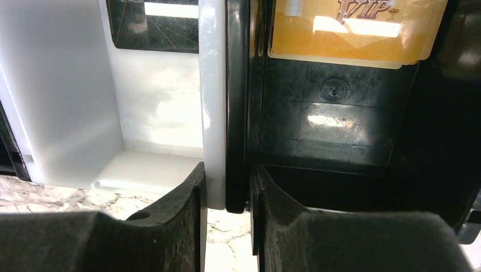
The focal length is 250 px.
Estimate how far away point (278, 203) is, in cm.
8.6
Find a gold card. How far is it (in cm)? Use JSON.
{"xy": [376, 33], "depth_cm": 14.2}
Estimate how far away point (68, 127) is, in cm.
16.1
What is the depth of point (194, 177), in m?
0.117
